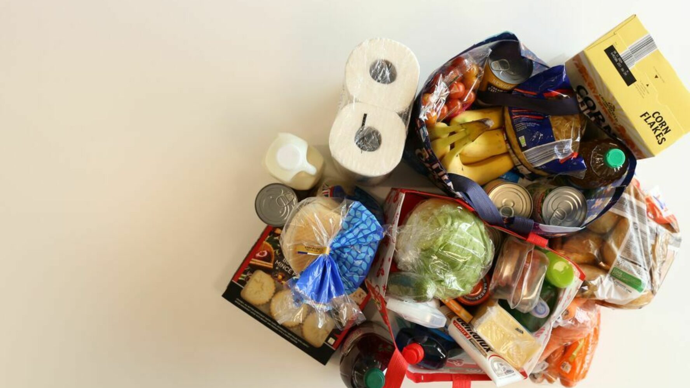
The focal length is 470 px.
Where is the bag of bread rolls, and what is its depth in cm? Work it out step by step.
Location: (329, 256)
Endpoints: (323, 324), (335, 198)
Size in pixels = √((335 − 323)² + (324 − 198)²) = 127 px
Physical size ≈ 18.9 cm
Distance from the camera = focal length × physical size / size in pixels = 470 × 18.9 / 127 = 69.9 cm
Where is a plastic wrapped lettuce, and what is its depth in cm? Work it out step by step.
Location: (445, 246)
Endpoints: (409, 213), (480, 279)
Size in pixels = √((480 − 409)² + (279 − 213)²) = 97 px
Physical size ≈ 14.6 cm
Distance from the camera = focal length × physical size / size in pixels = 470 × 14.6 / 97 = 70.7 cm
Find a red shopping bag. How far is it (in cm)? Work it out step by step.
Location: (378, 292)
Endpoints: (385, 203), (521, 377)
Size in pixels = √((521 − 385)² + (377 − 203)²) = 221 px
Physical size ≈ 35.1 cm
Distance from the camera = focal length × physical size / size in pixels = 470 × 35.1 / 221 = 74.6 cm
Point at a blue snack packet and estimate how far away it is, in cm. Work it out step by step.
Location: (544, 129)
Endpoints: (543, 71), (547, 174)
Size in pixels = √((547 − 543)² + (174 − 71)²) = 103 px
Physical size ≈ 17.0 cm
Distance from the camera = focal length × physical size / size in pixels = 470 × 17.0 / 103 = 77.6 cm
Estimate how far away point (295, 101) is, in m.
0.90
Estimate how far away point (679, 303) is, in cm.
93.2
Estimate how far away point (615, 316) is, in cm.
92.2
